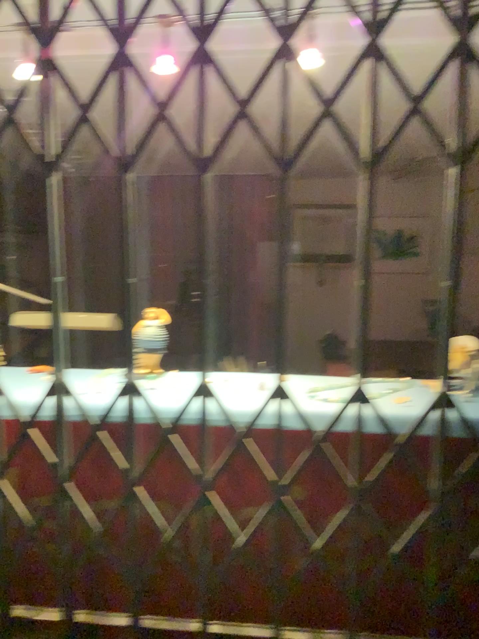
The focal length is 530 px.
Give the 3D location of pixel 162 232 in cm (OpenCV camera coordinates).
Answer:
(-62, -65, 432)

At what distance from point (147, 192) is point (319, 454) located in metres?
3.57

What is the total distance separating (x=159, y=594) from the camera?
119 cm

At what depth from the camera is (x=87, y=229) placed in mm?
4270

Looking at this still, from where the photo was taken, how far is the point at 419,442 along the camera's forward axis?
3.58ft

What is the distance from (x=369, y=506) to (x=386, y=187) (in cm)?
388

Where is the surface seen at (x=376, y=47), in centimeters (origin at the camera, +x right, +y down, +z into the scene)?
(40, -77, 155)

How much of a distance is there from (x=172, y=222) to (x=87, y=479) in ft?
11.0

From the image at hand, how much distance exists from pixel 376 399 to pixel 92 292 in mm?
3571

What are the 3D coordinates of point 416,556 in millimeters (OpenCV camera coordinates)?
(365, 500, 1090)

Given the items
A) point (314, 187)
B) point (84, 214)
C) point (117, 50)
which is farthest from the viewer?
point (314, 187)

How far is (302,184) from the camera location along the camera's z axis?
4.63 metres

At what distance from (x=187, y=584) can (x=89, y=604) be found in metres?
0.24

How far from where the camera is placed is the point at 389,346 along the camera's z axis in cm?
366

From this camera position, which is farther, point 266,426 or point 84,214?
point 84,214

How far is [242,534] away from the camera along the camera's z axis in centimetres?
113

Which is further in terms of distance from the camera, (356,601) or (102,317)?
(102,317)

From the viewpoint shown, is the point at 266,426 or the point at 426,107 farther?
the point at 426,107

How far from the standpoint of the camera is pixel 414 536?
1.09 meters

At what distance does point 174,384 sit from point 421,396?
0.57 metres

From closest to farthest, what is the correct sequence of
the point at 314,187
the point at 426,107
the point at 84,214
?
the point at 426,107 < the point at 84,214 < the point at 314,187

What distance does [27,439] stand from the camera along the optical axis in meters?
1.15

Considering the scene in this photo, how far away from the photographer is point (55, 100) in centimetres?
219
